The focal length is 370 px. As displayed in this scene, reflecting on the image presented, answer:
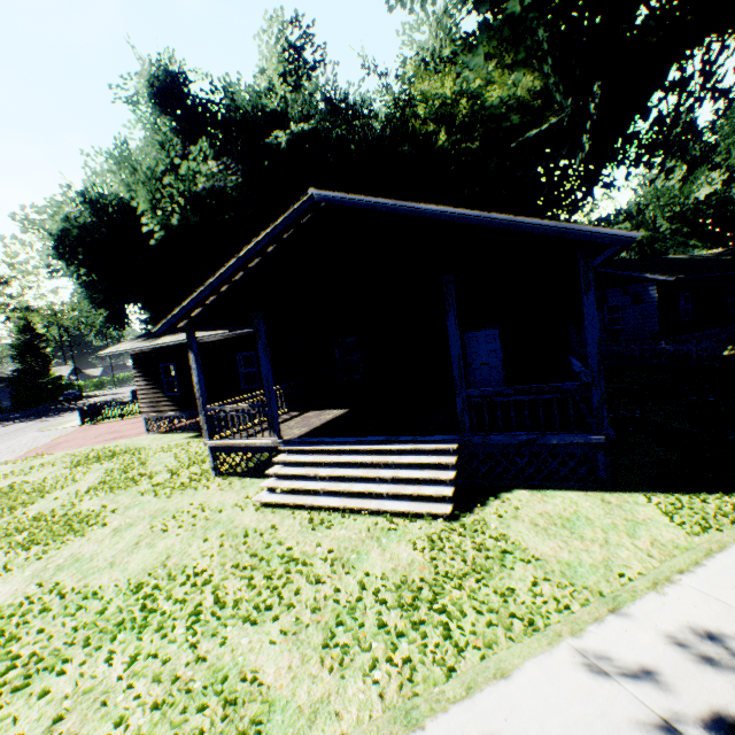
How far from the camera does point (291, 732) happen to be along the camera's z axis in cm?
332

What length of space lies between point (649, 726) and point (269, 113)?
2597cm

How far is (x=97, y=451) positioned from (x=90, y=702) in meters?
15.6

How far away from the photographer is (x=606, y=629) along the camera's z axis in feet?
12.5

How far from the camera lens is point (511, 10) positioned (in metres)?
15.0

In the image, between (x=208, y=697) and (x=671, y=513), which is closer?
(x=208, y=697)

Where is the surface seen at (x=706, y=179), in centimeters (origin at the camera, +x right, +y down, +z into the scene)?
(4363, -2414, 4725)

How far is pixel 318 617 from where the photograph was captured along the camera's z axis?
468 centimetres

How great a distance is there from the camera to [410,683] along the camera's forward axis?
3627 mm

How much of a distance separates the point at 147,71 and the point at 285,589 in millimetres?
27260

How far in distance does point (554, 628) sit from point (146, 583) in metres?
5.94

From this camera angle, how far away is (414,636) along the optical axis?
4.08 m

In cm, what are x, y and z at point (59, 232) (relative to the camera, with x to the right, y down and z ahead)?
(-1796, -786, 2141)

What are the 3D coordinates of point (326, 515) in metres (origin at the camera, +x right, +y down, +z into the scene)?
(-0.83, 3.00, 7.46)

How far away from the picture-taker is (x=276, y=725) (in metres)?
3.40

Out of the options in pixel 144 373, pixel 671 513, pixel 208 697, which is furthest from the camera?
pixel 144 373

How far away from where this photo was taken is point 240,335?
16.2 m

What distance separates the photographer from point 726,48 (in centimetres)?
1964

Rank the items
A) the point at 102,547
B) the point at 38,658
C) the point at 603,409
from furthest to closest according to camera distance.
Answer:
the point at 102,547 > the point at 603,409 > the point at 38,658

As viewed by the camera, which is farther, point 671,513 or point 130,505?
point 130,505

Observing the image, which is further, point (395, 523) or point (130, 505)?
point (130, 505)

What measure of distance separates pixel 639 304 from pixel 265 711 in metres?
26.2

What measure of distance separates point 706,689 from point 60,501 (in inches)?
550
